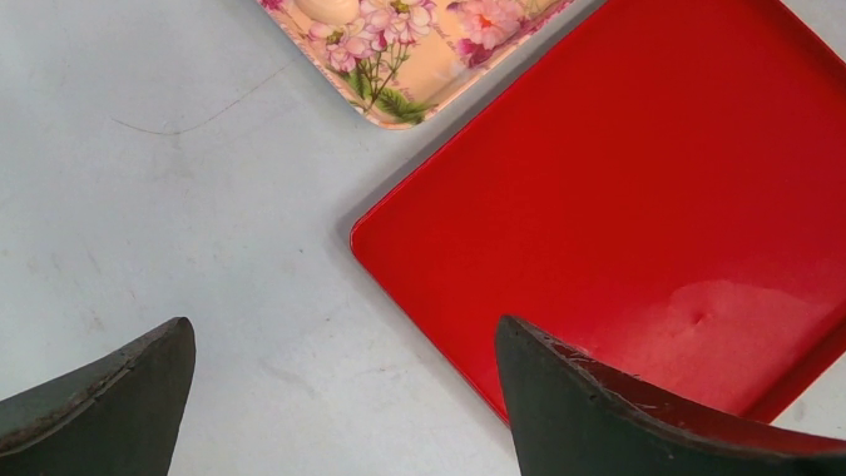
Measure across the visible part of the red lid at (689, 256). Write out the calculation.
True size ≈ 20.5 cm
Endpoints: (525, 72), (805, 387)
Size in the image = √((805 - 525)² + (387 - 72)²) = 421 px
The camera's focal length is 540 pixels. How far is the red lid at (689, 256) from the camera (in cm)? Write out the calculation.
Distance = focal length × true size / size in the image = 540 × 20.5 / 421 = 26.3 cm
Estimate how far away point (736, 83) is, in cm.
27.6
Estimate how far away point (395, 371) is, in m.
0.267
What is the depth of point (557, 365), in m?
0.106
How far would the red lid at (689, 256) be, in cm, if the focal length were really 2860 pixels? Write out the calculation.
Distance = focal length × true size / size in the image = 2860 × 20.5 / 421 = 139.3 cm
